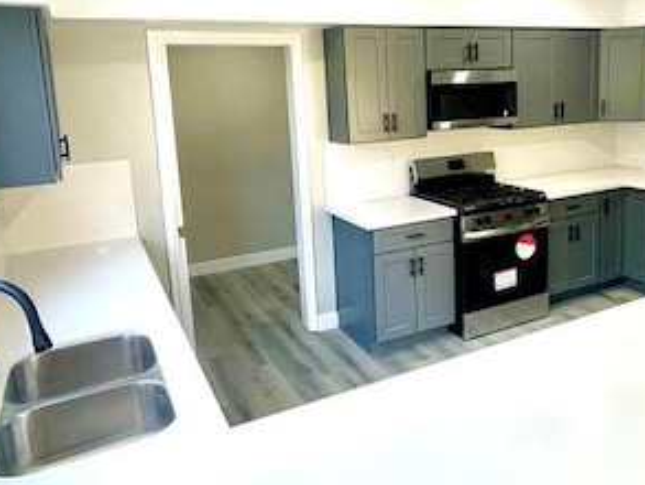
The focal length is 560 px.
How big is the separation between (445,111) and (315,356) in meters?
1.83

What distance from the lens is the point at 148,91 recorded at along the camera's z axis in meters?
3.38

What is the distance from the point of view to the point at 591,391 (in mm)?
1389

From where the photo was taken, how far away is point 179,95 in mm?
5108

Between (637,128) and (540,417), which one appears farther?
(637,128)

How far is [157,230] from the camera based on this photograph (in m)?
3.61

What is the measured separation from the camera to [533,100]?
3.89m

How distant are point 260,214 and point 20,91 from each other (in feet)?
10.8

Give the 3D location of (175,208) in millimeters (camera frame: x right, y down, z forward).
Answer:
(-870, -241, 3587)

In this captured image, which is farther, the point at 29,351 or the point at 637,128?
the point at 637,128

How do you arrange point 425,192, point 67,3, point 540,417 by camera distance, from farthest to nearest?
point 425,192, point 67,3, point 540,417

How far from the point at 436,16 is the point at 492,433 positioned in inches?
111

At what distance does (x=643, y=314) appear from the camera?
1.77 meters

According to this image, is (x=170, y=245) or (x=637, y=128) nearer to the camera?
(x=170, y=245)

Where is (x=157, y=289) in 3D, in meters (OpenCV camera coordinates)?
(-0.67, 0.18, 2.54)

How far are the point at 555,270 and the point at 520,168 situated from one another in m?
0.88

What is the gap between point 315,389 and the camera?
3404mm

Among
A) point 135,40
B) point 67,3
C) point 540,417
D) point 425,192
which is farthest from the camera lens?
point 425,192

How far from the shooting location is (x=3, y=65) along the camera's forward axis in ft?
7.94

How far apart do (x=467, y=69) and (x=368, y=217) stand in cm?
123

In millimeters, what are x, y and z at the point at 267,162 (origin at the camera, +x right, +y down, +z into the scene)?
(-496, -825, 5547)

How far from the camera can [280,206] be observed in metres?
5.70

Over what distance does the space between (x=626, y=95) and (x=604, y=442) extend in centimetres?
365
